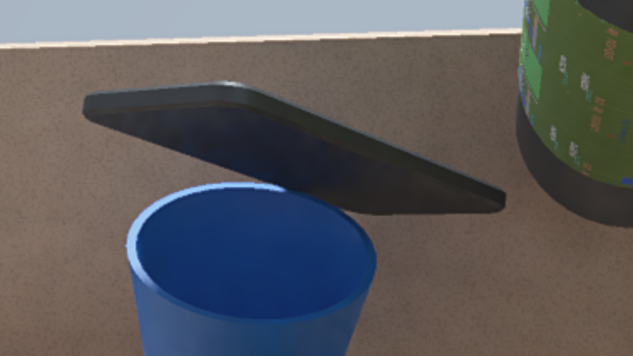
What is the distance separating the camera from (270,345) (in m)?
0.577

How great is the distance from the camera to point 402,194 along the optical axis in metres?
0.620

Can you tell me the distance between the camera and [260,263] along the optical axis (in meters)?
0.653

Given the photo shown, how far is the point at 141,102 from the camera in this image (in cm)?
54.2

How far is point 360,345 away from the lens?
71.8 cm

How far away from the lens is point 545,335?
2.310ft

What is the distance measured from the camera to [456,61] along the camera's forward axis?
680 millimetres

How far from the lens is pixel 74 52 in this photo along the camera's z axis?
0.704 m
